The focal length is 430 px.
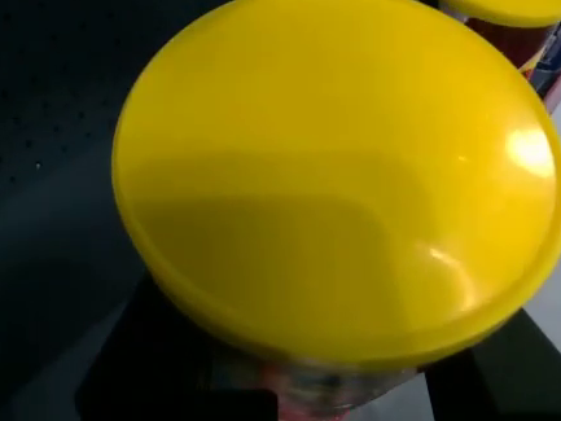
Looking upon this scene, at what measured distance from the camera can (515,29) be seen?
0.193 meters

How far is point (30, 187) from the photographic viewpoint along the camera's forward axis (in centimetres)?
36.9

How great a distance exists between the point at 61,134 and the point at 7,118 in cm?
4.7

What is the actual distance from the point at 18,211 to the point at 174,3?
0.772ft

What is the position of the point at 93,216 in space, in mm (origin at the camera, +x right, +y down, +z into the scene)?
(-157, 6, 355)

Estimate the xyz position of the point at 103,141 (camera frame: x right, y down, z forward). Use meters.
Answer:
(-0.171, -0.066, 0.405)

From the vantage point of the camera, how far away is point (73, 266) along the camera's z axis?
1.067ft

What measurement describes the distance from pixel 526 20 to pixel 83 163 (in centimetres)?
35.9

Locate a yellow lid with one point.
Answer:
(342,175)

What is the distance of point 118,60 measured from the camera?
0.379 metres

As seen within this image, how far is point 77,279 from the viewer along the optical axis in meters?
0.319

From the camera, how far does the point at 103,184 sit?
14.84 inches

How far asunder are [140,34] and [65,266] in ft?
0.710

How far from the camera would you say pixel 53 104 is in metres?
0.353

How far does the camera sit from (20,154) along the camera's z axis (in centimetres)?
35.0
